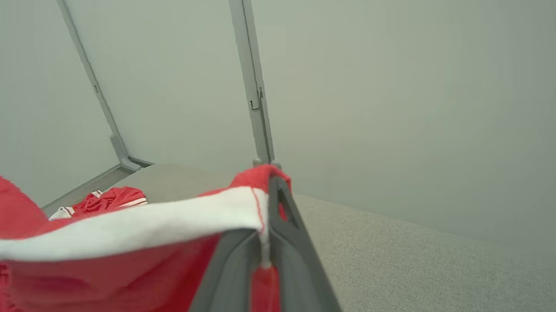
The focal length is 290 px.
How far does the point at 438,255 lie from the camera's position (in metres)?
0.40

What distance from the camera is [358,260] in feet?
1.34

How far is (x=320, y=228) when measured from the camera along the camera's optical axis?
46.5 centimetres

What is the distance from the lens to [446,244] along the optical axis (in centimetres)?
41.9

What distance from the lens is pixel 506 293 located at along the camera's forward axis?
1.143 feet

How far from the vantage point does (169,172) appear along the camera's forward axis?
2.295ft

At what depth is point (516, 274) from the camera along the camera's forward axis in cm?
36.9

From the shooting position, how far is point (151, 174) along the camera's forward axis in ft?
2.28

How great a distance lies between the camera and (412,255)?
407 millimetres

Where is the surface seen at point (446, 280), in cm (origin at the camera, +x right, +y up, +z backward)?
(21.0, -15.6, -37.0)

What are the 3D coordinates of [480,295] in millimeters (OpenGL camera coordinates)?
(239, -166, -348)

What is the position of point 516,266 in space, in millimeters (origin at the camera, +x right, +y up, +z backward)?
(306, -142, -379)
